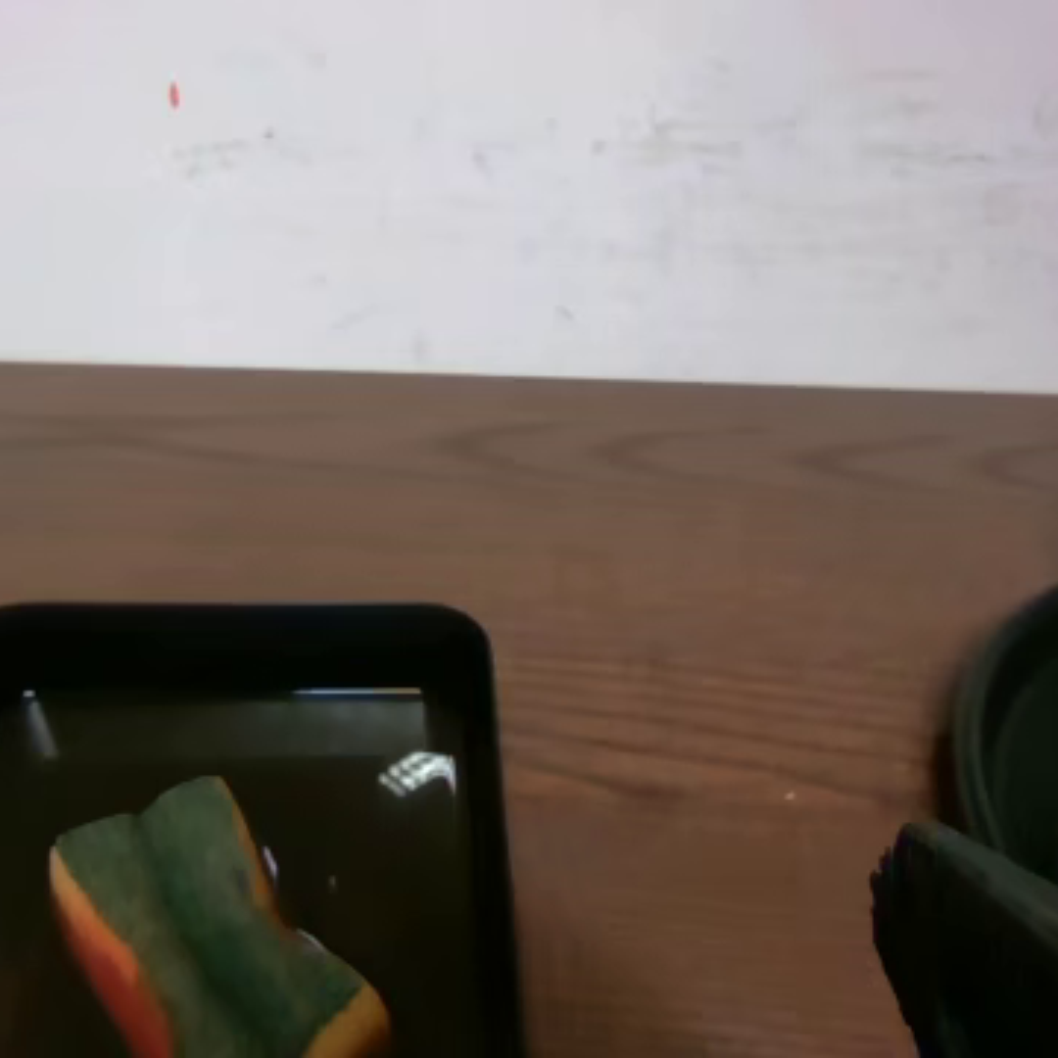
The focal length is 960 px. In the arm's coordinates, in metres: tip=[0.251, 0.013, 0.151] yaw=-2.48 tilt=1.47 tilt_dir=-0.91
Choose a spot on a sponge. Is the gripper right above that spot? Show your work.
Sponge: pixel (221, 985)
Where the gripper would land: below the picture
Offset right in the picture ≈ -0.047 m
Offset up in the picture ≈ 0.072 m
Picture right, in the arm's axes = (cos(yaw), sin(yaw)) = (cos(-2.48), sin(-2.48)) = (-0.789, -0.614)
Picture up, in the arm's axes = (-sin(yaw), cos(yaw)) = (0.614, -0.789)
Move = offset right * picture right + offset up * picture up = -0.047 * (-0.789, -0.614) + 0.072 * (0.614, -0.789) = (0.081, -0.028) m
Target = tip + move = (0.251, 0.013) + (0.081, -0.028) = (0.332, -0.015) m
Distance to move = sqrt(0.081^2 + (-0.028)^2) = 0.086 m
Lined up (within 0.02 m)? 0.086 >= 0.02, so no
